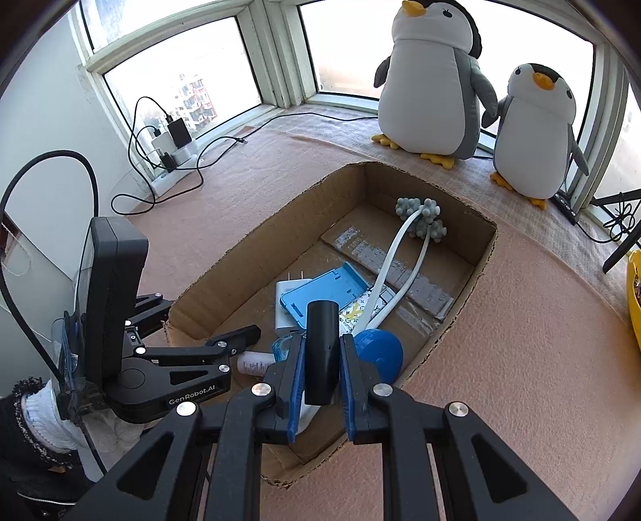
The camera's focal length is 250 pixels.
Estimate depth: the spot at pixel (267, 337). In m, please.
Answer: roughly 0.22m
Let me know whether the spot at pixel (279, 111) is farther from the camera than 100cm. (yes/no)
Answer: no
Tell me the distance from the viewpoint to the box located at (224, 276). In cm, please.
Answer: roughly 21cm
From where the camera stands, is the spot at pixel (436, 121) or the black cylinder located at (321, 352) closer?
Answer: the black cylinder located at (321, 352)
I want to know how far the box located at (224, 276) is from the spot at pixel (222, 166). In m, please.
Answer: roughly 0.33m
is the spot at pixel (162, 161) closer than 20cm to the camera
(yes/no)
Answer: no
